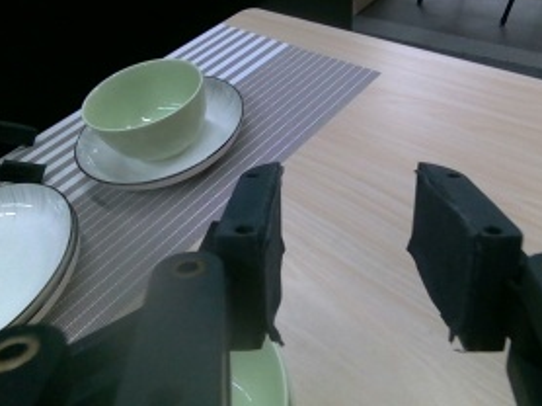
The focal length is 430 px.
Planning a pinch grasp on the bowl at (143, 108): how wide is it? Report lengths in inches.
4.7 inches
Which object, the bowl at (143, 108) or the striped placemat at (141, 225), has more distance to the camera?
the bowl
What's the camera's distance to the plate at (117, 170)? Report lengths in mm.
434 millimetres
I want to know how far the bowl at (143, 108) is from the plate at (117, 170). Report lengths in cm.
8.0 centimetres
